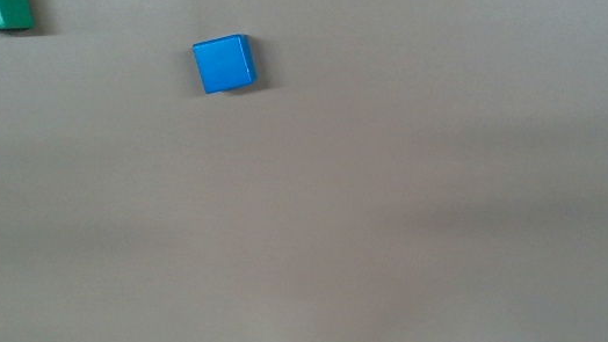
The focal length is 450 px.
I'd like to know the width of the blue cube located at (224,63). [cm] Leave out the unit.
5.7
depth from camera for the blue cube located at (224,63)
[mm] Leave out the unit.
454
